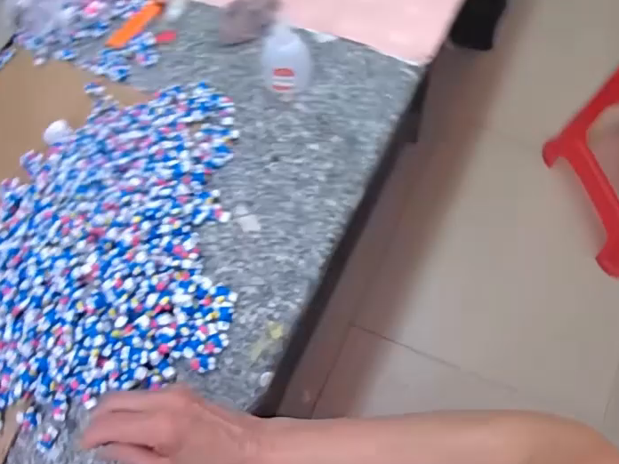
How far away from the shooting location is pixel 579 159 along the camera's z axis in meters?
1.140

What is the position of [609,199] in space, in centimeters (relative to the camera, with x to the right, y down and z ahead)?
(65.4, -8.1, 107.4)

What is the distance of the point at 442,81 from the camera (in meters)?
1.380

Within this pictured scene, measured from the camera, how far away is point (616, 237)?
1081 mm

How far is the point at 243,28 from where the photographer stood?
1.731 feet

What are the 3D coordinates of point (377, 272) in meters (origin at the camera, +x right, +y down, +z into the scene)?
(0.147, 0.088, 1.173)

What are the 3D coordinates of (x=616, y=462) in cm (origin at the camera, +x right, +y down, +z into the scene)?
(17.4, 13.1, 25.8)

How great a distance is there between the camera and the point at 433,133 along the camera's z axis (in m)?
1.320

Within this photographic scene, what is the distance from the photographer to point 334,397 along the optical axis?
3.605 feet

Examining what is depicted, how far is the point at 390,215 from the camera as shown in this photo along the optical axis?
1.240 m

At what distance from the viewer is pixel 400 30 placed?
52.7 cm

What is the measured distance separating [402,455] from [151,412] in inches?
6.52

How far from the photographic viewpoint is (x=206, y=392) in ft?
1.338
